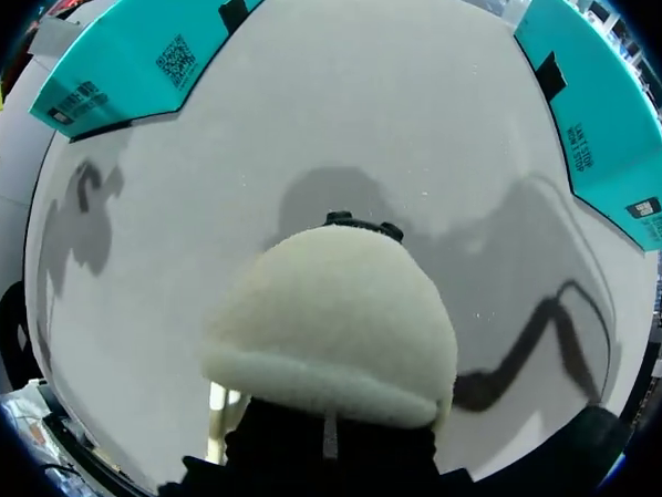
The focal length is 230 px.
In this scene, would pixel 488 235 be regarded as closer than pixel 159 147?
Yes

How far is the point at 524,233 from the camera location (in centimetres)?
13.6

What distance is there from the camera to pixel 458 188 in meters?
0.143

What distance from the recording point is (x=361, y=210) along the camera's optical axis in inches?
5.72

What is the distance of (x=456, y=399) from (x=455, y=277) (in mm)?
94

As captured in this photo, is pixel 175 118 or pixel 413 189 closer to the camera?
pixel 413 189

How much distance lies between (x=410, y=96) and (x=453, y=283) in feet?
0.480

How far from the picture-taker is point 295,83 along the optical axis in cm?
16.0

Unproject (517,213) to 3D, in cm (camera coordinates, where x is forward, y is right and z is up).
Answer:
(13.8, 14.4, 2.6)

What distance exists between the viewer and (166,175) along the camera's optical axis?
15.9 cm

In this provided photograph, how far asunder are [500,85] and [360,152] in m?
0.187

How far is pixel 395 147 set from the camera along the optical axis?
149mm

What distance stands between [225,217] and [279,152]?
0.060m

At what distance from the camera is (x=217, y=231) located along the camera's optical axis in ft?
0.493

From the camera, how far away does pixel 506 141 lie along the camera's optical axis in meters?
0.144

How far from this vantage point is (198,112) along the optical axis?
16.4 centimetres

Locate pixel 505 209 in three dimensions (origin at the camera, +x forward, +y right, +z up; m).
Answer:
(0.139, 0.131, 0.028)

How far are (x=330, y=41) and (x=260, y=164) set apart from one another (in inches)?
6.04

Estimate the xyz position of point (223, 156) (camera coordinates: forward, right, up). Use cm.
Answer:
(15.6, -8.2, 7.0)

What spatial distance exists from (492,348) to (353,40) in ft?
0.971
